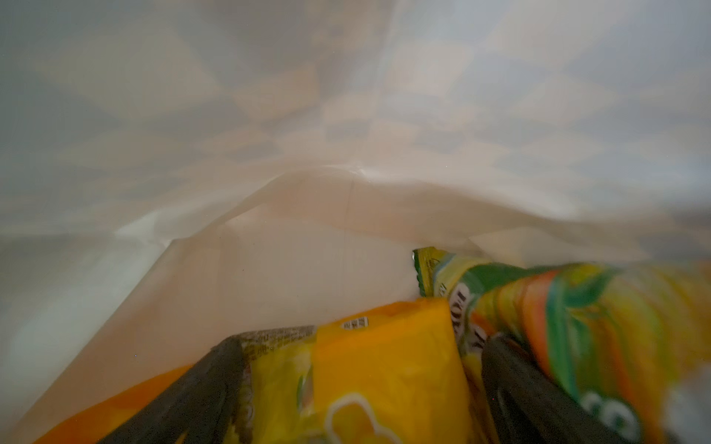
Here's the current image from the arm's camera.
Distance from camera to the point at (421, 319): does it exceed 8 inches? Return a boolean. False
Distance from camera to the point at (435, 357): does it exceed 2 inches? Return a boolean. True
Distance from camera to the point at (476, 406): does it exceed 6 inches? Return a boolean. False
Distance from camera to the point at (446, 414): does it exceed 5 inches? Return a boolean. False
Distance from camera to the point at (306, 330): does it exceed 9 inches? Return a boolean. False
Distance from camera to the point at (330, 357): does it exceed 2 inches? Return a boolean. True
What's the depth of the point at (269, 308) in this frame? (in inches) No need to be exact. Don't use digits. Six inches
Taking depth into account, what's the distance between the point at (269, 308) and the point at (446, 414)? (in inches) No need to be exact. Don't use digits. Four inches
